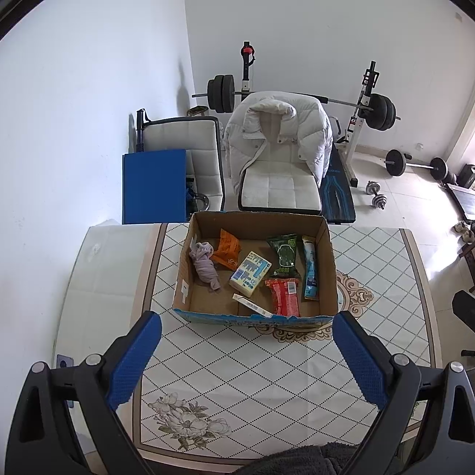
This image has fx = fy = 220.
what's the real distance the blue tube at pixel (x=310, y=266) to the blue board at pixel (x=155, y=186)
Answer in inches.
approx 29.9 in

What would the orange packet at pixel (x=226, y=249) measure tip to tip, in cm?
About 8.3 cm.

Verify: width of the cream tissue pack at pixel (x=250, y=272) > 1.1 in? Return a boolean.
true

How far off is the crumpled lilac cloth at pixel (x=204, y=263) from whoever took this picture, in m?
The crumpled lilac cloth at pixel (x=204, y=263) sits about 0.529 m away.

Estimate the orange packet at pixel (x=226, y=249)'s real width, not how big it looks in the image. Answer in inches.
About 2.2 in across.

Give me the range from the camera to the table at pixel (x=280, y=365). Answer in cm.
Somewhere near 46.1 cm.

